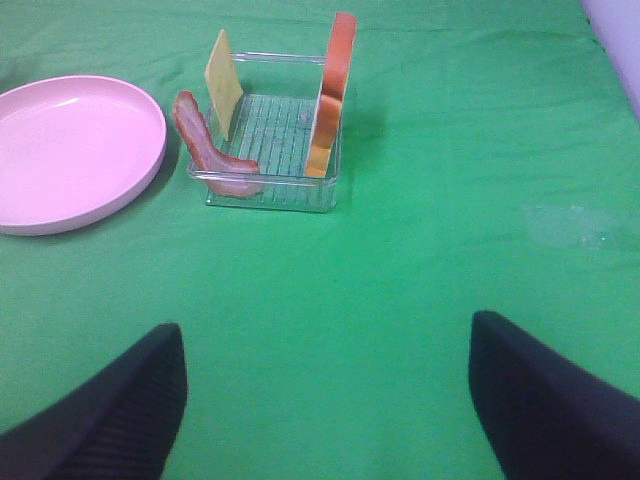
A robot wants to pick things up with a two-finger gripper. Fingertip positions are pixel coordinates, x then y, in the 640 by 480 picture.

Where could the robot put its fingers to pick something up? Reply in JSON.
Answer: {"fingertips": [[244, 213], [271, 162]]}

